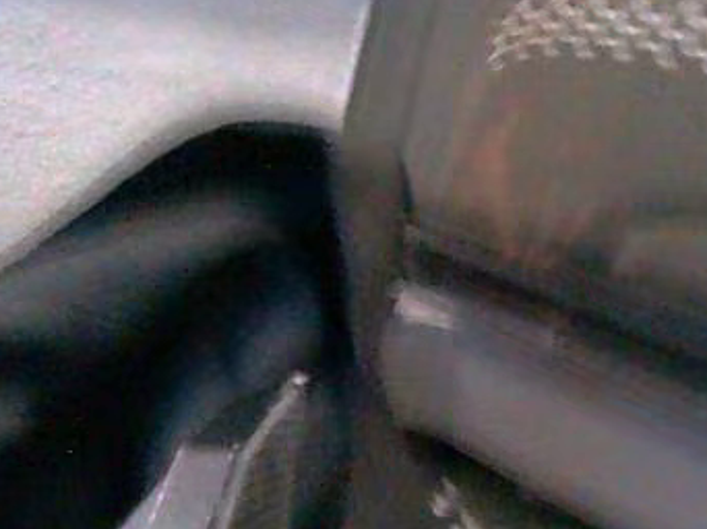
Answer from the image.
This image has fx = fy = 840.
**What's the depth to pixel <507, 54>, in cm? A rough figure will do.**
roughly 42 cm

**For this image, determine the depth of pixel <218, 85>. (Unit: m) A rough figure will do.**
roughly 0.64 m

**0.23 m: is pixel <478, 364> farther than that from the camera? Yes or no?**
yes

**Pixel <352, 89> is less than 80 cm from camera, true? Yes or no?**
yes

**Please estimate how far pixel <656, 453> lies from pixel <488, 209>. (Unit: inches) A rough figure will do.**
roughly 6 in

